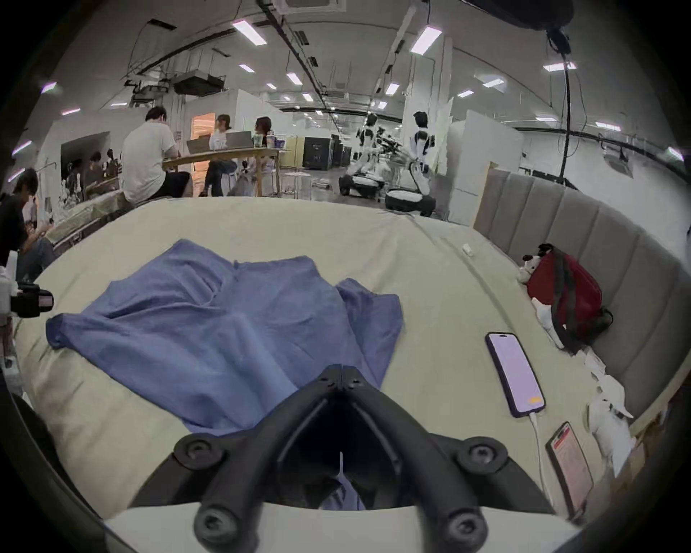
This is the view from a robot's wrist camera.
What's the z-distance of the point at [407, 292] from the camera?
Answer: Approx. 38.2 cm
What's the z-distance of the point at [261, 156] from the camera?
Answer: Approx. 149.9 cm
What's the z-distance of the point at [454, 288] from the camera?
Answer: Approx. 41.5 cm
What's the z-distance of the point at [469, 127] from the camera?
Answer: Approx. 194.8 cm
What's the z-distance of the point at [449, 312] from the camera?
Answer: Approx. 34.3 cm
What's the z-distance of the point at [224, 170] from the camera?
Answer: Approx. 216.7 cm
